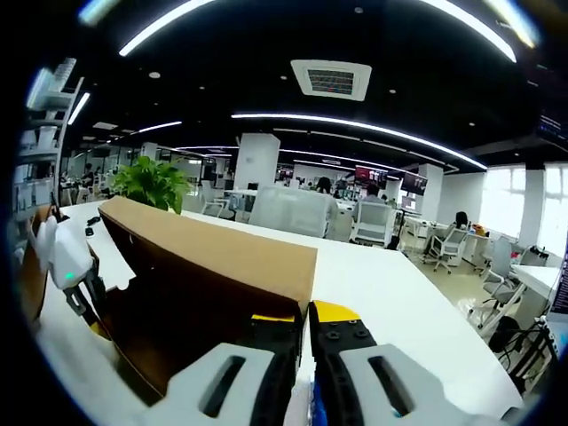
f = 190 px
How much distance separates the camera from the white table near 400,294?
A) 885 mm
B) 1611 mm
C) 486 mm
D) 267 mm
C
The surface at 274,160 and the white table near 400,294: distance?
A) 8580 mm
B) 2595 mm
C) 4718 mm
D) 1427 mm
C
Which is closer to the camera if you compare the surface at 274,160 and the surface at 374,277?
A) the surface at 274,160
B) the surface at 374,277
B
camera to the surface at 412,169 longer than camera to the green plant near 153,185?
A) Yes
B) No
A
I'd like the distance from the camera to the surface at 319,278.
A) 1219 mm
B) 827 mm
C) 562 mm
C
Tell me the distance from the viewpoint to the surface at 224,211.
A) 3284 mm
B) 7096 mm
C) 33134 mm
D) 15333 mm
A
depth of the surface at 404,319
A) 254 mm
B) 359 mm
B
the surface at 330,250 further than 600 mm from cam
A) Yes
B) No
A
